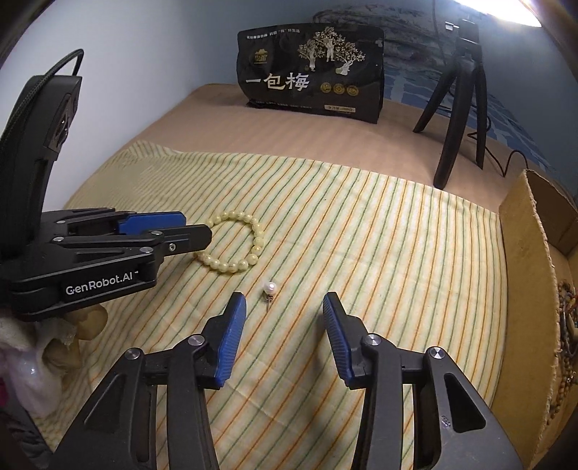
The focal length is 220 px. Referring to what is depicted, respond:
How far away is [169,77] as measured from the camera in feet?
1.196

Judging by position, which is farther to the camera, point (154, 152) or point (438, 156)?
point (154, 152)

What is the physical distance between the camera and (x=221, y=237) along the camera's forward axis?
175 mm

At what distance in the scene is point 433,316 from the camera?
0.376 feet

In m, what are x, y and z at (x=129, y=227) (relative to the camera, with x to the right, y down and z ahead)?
(-0.110, -0.009, 0.131)

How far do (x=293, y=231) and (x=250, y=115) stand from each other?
255mm

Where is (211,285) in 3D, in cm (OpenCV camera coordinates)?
(-5.2, 3.2, 14.9)

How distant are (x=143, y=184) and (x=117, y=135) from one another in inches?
9.77

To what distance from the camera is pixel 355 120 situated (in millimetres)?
280

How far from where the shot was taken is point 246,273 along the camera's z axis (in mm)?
152

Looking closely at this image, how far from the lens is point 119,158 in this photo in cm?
29.7

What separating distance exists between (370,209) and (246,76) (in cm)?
30.5

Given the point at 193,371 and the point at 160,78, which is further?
the point at 160,78

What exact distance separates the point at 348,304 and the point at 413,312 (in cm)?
4.5

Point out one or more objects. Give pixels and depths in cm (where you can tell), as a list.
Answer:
- bracelet (235, 246)
- cardboard box (527, 271)
- pearl earring (269, 289): 13.7 cm

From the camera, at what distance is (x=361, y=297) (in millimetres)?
132

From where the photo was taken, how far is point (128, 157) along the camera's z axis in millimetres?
292

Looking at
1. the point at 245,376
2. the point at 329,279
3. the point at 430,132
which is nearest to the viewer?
the point at 245,376
